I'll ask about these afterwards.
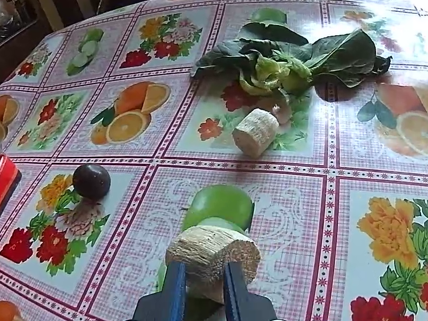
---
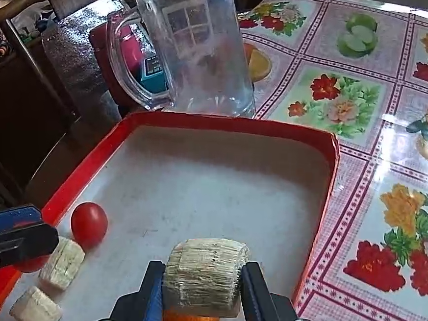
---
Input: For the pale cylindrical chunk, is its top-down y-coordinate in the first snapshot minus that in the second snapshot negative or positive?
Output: Negative.
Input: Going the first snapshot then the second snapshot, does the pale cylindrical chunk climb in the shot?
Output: No.
